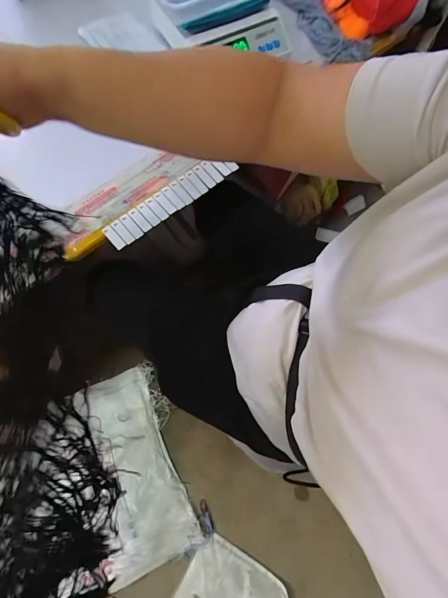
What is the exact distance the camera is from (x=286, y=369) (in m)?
0.405

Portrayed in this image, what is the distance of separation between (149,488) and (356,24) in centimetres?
121.0

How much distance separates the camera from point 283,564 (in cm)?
85.7

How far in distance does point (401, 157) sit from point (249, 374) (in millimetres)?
305

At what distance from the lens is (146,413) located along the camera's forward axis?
3.142ft

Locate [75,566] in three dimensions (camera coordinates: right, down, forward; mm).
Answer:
(-246, 438, 511)

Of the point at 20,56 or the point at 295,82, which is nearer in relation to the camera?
the point at 20,56

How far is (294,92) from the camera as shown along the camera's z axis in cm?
30.0

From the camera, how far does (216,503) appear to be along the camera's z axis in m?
0.899

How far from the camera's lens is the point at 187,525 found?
868 millimetres

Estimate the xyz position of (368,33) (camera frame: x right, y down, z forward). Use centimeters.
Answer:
(28.4, -53.1, 64.6)

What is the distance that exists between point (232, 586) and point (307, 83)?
3.584 ft

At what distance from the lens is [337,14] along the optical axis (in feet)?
2.128

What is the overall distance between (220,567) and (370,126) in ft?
3.407

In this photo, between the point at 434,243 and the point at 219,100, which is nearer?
the point at 434,243

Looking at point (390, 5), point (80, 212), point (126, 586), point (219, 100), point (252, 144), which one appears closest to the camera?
point (219, 100)

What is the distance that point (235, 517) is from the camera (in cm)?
88.7

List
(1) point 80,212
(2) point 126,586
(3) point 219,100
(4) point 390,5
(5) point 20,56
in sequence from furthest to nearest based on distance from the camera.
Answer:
(2) point 126,586 → (4) point 390,5 → (1) point 80,212 → (3) point 219,100 → (5) point 20,56

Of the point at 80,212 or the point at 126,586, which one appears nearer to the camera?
the point at 80,212

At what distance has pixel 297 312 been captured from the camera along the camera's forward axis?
408 millimetres

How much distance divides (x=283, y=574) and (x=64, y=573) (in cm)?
60.3

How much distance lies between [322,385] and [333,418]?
0.114 ft

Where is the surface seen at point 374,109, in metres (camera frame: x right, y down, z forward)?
(0.113, -0.145, 0.249)
